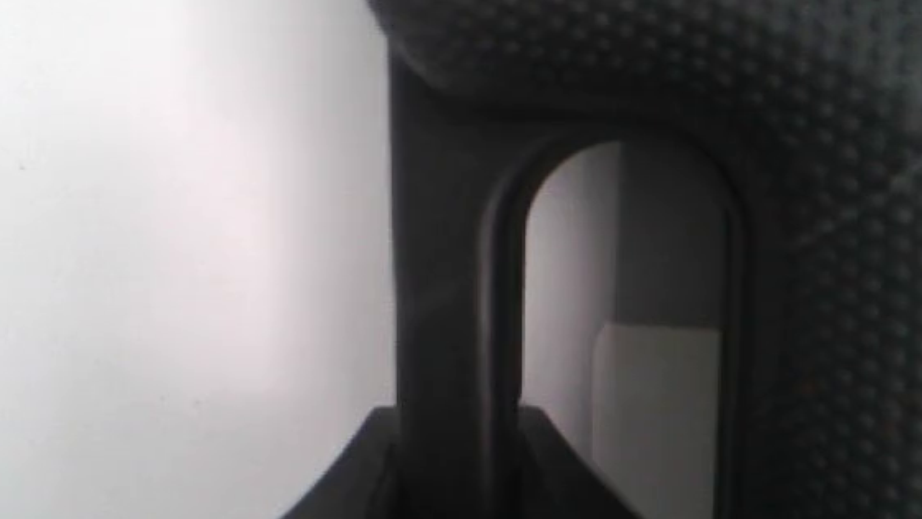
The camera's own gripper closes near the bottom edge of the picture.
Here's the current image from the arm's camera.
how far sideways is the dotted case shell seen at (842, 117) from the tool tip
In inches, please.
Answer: Right 1.2 inches.
